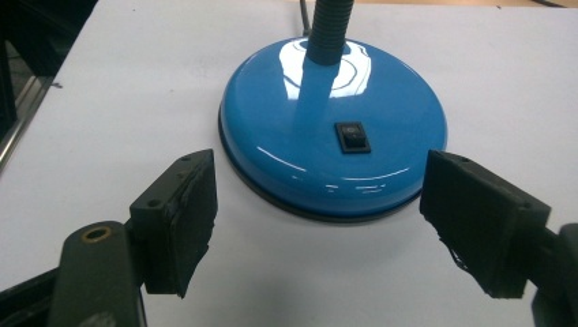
Input: What's the grasp width for the small black rocker switch in cm? Leave out the unit.
Output: 1.4
Input: Give me the range from the camera to the small black rocker switch. Answer in cm. Leave out the unit.
Output: 15.7
